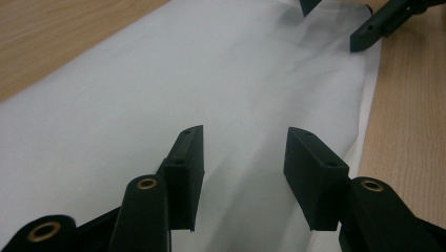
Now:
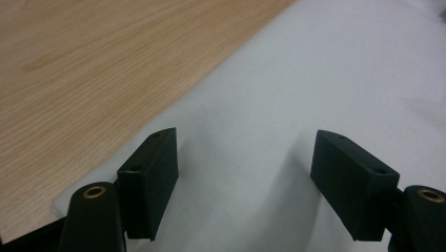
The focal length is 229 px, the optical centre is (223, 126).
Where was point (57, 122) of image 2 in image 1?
out of view
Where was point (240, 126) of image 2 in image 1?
[94, 116]
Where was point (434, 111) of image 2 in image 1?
[286, 86]
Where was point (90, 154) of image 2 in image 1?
out of view
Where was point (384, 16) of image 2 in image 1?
[258, 15]
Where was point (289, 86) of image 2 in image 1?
[152, 79]
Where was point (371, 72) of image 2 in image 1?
[235, 60]
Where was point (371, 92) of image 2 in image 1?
[231, 76]
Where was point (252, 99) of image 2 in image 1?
[113, 92]
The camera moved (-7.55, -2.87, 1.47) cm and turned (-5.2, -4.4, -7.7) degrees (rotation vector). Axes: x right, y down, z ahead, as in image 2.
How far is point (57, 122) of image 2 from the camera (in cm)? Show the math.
Same point in image 1: out of view, so can't triangulate
Estimated depth ≈ 12.2 cm
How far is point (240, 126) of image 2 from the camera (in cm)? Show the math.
Same point in image 1: (94, 116)
Lens distortion: small
Corrected for the turn = (94, 116) rotated by (5.2, 4.4, 7.7) degrees = (119, 80)
Disparity in x = 119 − 240 = -121 px
Pixels from centre = 119 − 223 = -104 px
Depth = (focal length × move right − pixels from centre × move ahead) ÷ disparity = (229 × (-7.55) − (-104) × 1.47) ÷ (-121) = (-1728.95 − (-152.88)) ÷ (-121) = -1576.07 ÷ (-121) = 13.0 cm
